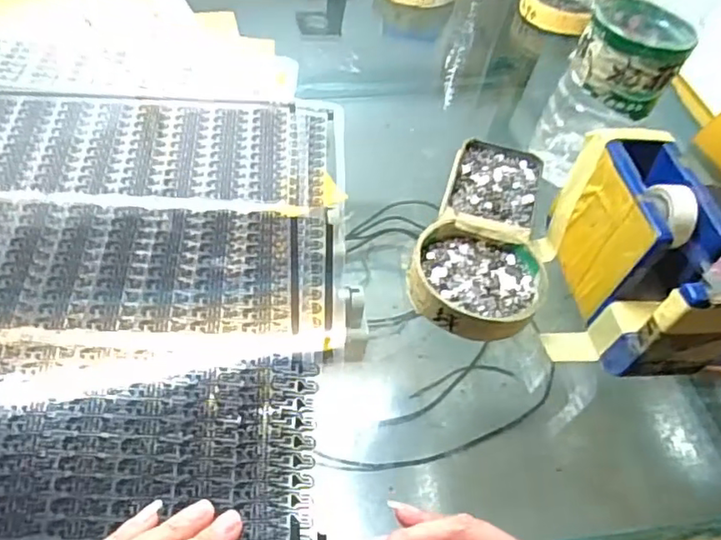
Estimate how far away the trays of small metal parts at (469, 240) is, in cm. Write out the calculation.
Opposite edges: (477, 139), (477, 341)
Real size ≈ 13.4 cm
Size in the image = 341 − 139 = 202 px
Focal length ≈ 600 px
Distance = focal length × real size / size in the image = 600 × 13.4 / 202 = 39.8 cm
